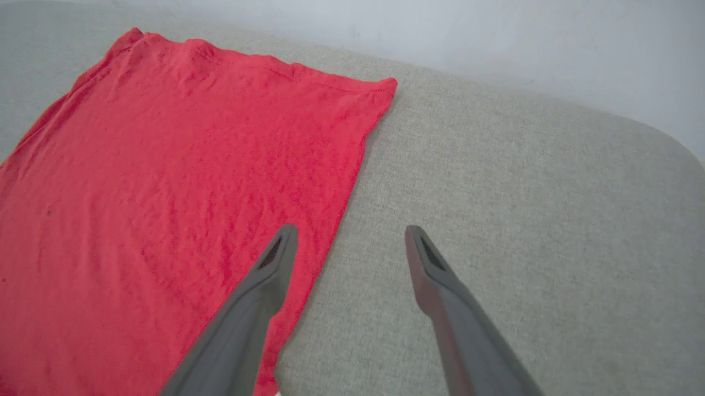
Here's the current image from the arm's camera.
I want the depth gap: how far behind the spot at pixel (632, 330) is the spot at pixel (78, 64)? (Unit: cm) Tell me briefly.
I'd say 17.4 centimetres.

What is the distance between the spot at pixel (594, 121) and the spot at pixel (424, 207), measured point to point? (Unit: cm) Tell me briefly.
20.5 centimetres

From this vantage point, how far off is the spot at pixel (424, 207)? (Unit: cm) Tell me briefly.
The camera is 22.7 centimetres from the spot at pixel (424, 207).

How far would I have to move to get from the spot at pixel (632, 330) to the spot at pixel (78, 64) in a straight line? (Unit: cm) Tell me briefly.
They're about 67.6 centimetres apart.

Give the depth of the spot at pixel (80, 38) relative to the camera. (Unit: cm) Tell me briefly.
It's 39.4 centimetres away.

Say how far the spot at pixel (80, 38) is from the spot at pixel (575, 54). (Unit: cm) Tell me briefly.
The distance is about 70.6 centimetres.

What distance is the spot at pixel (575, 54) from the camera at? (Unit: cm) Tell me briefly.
Somewhere near 31.7 centimetres.

